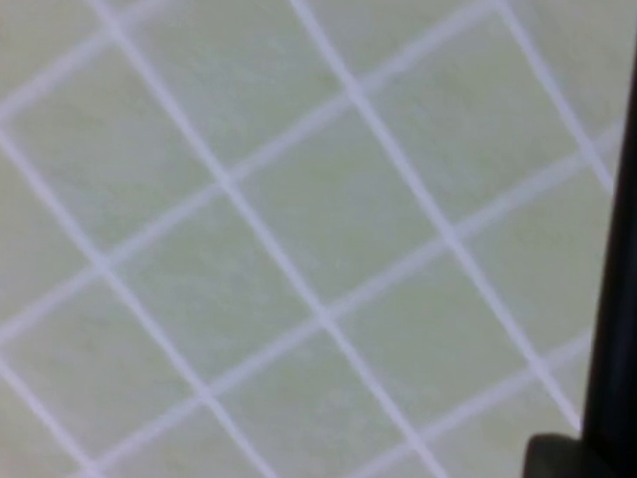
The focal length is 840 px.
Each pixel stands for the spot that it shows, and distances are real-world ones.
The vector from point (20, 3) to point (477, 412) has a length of 0.17 m.
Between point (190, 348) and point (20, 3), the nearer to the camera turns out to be point (20, 3).
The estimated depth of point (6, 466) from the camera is 0.24 m.
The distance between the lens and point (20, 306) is 0.22 m.
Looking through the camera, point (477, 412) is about 0.25 m away.
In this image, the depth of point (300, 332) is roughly 0.24 m.
